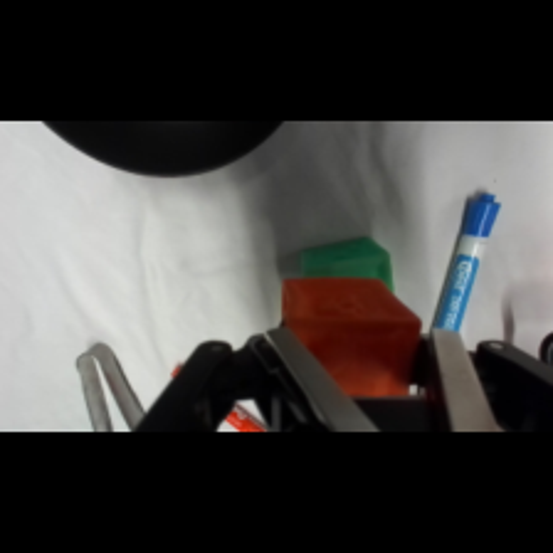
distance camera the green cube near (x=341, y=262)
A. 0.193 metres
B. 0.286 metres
A. 0.193 metres
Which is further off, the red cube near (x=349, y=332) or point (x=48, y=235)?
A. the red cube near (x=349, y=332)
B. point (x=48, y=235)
B. point (x=48, y=235)
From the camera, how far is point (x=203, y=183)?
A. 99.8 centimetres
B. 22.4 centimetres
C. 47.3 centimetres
B. 22.4 centimetres
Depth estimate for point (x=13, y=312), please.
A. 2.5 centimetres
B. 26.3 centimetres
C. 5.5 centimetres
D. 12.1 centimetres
B. 26.3 centimetres
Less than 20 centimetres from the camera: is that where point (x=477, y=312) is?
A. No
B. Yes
A. No
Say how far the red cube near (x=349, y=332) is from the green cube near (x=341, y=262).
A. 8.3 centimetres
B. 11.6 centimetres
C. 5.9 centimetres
A. 8.3 centimetres
